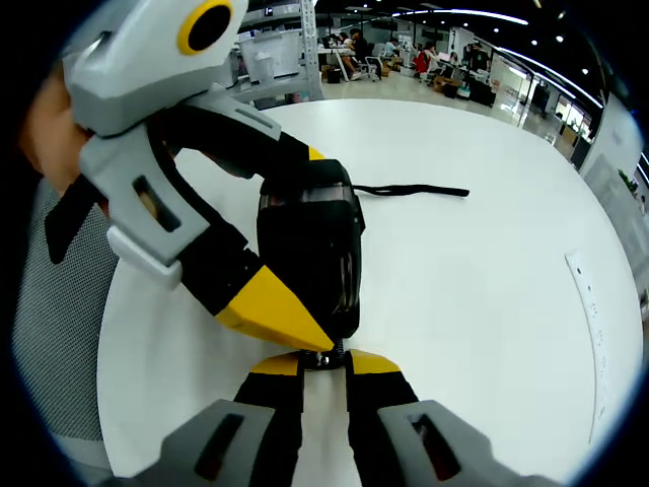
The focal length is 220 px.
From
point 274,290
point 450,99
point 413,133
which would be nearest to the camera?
point 274,290

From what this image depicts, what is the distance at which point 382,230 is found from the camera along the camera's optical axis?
17.1 centimetres

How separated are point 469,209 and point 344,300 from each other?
0.179 meters

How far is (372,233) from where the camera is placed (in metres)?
0.170

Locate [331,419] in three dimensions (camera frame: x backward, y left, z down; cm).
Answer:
(-9.7, -0.4, 9.8)

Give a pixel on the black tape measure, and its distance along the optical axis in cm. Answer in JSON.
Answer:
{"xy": [309, 244], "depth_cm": 8.0}

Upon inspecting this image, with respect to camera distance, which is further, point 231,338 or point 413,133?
point 413,133

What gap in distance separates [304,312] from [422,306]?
9.4cm

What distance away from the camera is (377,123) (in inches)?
11.65

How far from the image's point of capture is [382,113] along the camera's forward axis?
326 mm

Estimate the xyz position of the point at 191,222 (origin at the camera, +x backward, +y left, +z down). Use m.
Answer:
(-0.061, 0.045, -0.010)

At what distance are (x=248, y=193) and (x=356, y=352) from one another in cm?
18.8

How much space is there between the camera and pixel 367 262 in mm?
156

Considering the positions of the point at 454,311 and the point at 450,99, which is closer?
the point at 454,311

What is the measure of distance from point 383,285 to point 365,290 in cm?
1.4

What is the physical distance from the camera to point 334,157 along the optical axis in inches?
9.34

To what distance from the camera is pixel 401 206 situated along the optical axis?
7.29 inches

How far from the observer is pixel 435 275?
0.144 meters
